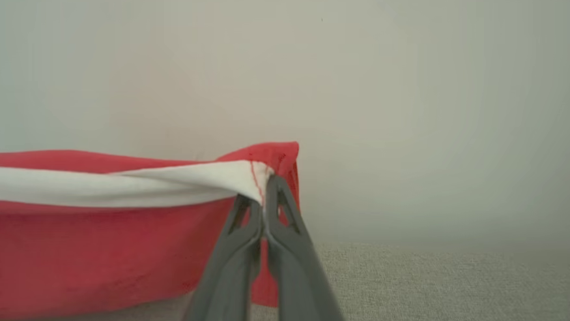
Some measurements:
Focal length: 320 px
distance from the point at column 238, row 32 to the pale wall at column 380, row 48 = 14.8 cm
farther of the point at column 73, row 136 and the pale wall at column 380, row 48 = the point at column 73, row 136
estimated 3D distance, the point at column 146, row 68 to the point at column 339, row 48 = 21.7 cm
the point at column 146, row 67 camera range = 36.4 cm
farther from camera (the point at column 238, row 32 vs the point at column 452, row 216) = the point at column 452, row 216
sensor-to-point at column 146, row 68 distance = 36.4 cm
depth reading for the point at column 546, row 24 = 30.2 cm
